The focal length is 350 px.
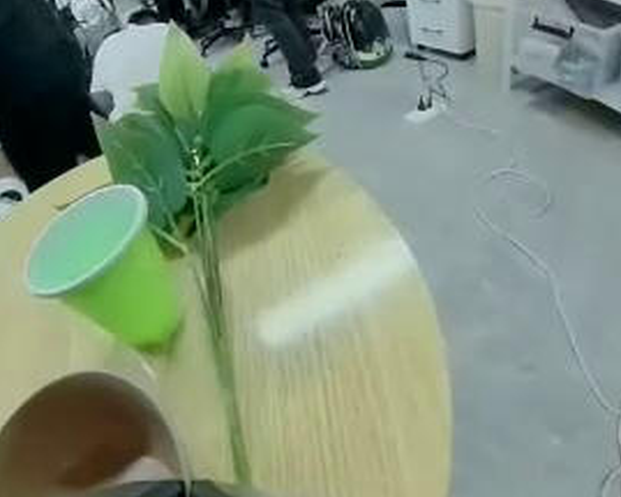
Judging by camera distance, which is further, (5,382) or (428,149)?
(428,149)

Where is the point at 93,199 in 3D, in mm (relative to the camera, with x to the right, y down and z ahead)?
(-115, -31, 166)

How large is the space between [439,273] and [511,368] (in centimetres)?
34.9

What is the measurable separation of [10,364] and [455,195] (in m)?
1.416

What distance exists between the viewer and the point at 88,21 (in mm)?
2802

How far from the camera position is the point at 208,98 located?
0.220 metres

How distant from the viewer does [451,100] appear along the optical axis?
5.939ft

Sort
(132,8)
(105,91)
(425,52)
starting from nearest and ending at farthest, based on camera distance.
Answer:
(105,91) < (425,52) < (132,8)

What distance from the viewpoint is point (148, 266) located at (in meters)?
0.154

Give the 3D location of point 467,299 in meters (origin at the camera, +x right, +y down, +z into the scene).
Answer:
(0.464, 0.136, 1.048)

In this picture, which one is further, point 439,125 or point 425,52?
point 425,52

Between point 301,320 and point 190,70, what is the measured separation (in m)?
0.171

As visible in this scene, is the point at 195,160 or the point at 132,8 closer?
the point at 195,160

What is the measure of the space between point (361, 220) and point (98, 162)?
34.3 cm

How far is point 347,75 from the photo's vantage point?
88.04 inches

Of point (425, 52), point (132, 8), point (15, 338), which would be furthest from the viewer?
point (132, 8)

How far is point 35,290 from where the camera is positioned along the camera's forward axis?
0.405ft

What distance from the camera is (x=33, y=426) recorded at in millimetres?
99

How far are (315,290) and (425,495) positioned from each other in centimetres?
11.3

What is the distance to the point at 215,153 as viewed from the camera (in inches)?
8.66

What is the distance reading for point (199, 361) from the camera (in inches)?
6.74

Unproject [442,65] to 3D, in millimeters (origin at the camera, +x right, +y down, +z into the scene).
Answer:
(822, -1082, 2109)

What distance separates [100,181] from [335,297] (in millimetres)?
308
